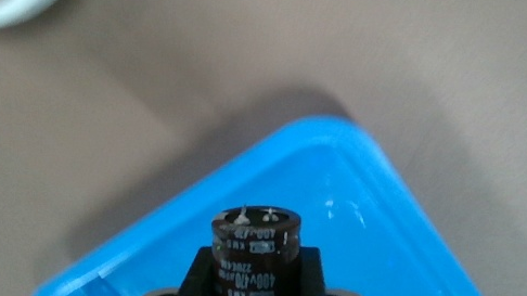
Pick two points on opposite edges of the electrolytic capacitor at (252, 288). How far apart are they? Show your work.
True span ≈ 2.7 cm
Opposite edges: (215, 288), (299, 288)
Apparent span = 299 - 215 = 84 px
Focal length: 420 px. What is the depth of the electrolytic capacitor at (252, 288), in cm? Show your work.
Distance = focal length * true span / apparent span = 420 * 2.7 / 84 = 13.5 cm
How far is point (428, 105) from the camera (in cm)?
24.6
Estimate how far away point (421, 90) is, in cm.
24.3
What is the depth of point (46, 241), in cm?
29.1
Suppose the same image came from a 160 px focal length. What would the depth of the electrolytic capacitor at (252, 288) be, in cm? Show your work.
Distance = focal length * true span / apparent span = 160 * 2.7 / 84 = 5.1 cm
